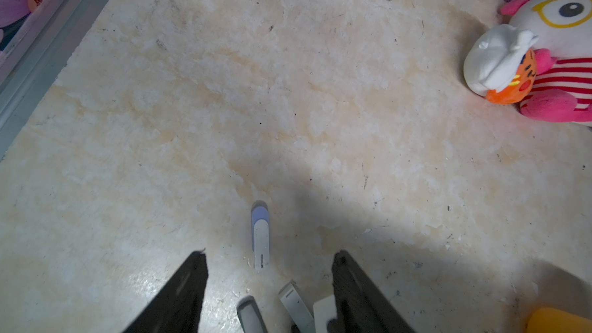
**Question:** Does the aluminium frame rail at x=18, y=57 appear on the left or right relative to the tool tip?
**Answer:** left

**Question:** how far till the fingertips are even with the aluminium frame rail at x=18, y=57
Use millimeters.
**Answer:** 180 mm

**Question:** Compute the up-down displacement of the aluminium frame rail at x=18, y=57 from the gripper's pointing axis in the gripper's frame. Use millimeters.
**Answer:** up by 52 mm

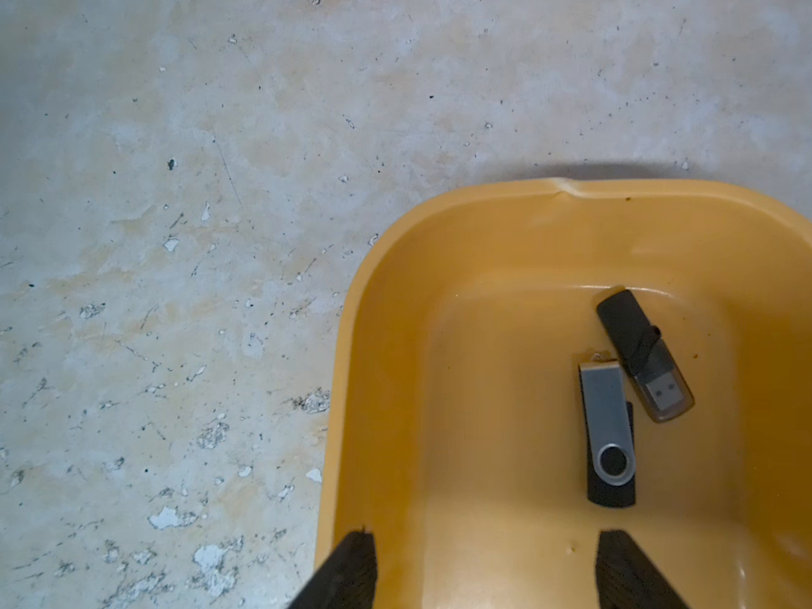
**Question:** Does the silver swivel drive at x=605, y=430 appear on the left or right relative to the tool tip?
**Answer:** right

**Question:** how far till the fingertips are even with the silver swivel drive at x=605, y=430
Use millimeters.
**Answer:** 72 mm

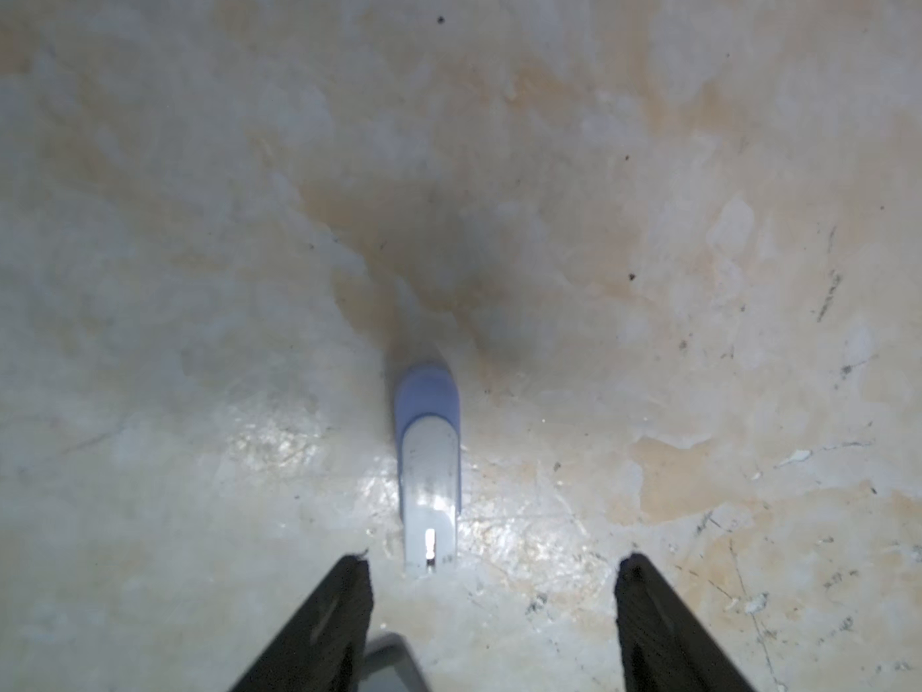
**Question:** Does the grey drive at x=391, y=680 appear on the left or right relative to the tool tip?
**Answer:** left

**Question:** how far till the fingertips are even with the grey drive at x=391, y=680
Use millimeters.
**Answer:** 15 mm

